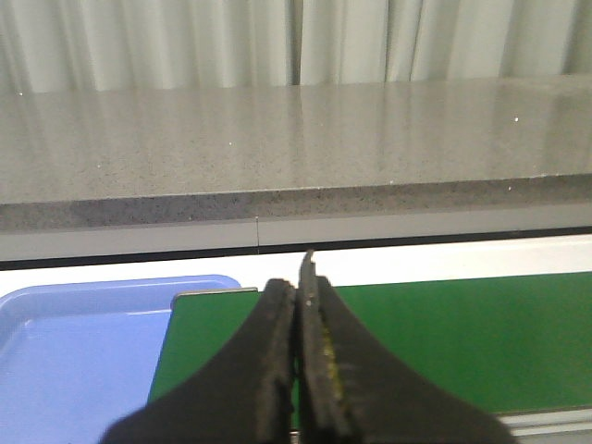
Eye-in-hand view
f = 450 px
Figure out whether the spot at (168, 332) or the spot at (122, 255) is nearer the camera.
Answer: the spot at (168, 332)
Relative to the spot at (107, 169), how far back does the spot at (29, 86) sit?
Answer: 0.431 metres
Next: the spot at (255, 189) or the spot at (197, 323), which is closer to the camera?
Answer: the spot at (197, 323)
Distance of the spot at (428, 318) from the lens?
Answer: 0.387 metres
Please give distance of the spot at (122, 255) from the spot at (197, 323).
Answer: 0.267 metres
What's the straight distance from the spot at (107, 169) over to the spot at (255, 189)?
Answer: 0.224 metres
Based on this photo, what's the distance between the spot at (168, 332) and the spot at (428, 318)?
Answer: 0.217 metres
